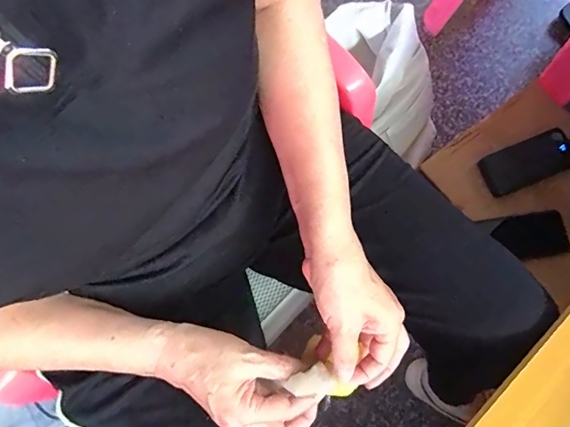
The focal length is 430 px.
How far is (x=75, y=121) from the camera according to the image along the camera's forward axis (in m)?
0.21

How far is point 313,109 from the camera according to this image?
0.34 metres

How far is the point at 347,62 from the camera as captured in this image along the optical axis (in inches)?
17.26

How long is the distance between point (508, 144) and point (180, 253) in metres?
0.62

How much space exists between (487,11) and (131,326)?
1.11 meters

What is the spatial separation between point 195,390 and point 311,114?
0.23 metres

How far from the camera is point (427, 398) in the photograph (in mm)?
735

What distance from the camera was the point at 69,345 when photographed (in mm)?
342

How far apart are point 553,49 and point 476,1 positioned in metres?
0.23

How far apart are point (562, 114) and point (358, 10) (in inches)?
16.25

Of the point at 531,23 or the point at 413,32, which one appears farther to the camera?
the point at 531,23

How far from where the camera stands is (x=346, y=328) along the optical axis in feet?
1.07

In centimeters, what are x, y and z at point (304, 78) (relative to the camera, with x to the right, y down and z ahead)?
(1.6, -10.5, 33.8)

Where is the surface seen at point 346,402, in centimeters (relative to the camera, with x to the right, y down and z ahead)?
(12.2, 37.2, 83.5)

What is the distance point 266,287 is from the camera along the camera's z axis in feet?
1.73

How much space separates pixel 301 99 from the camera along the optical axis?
1.111ft

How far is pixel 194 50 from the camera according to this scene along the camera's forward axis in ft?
0.75

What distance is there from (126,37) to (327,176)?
0.582 ft

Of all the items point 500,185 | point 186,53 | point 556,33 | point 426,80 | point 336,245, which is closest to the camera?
point 186,53

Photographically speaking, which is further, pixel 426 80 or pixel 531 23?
pixel 531 23

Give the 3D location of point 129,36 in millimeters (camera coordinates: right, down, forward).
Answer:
(-69, -80, 203)

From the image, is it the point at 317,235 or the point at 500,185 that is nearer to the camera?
the point at 317,235

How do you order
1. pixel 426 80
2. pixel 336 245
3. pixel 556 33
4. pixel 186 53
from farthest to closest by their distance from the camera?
pixel 556 33
pixel 426 80
pixel 336 245
pixel 186 53
